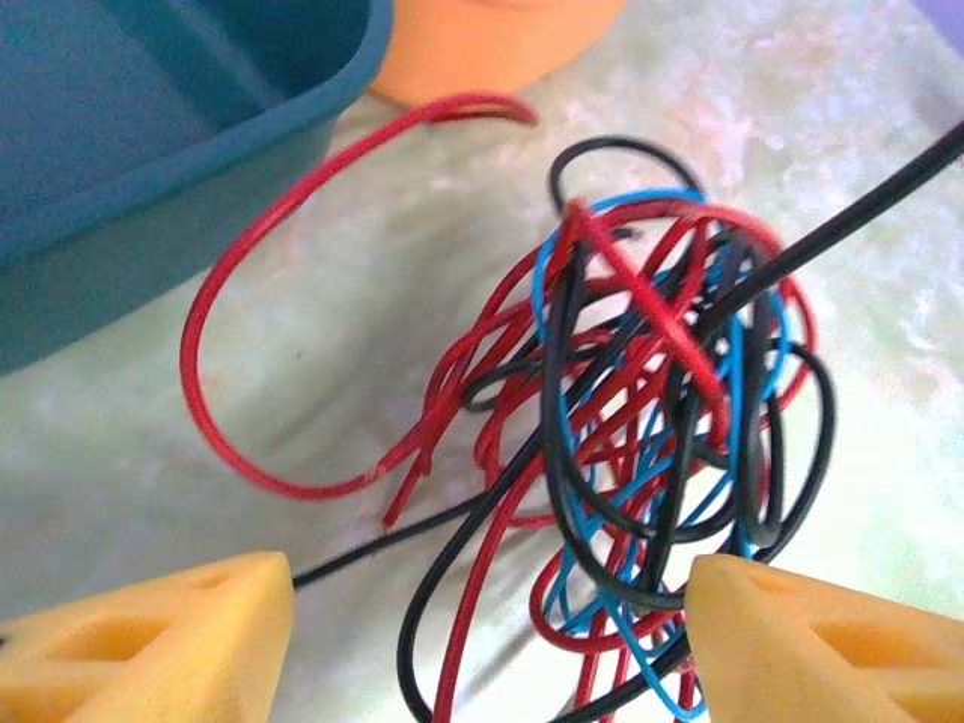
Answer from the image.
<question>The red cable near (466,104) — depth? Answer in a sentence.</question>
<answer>In camera coordinates, the red cable near (466,104) has a depth of 212 mm.</answer>
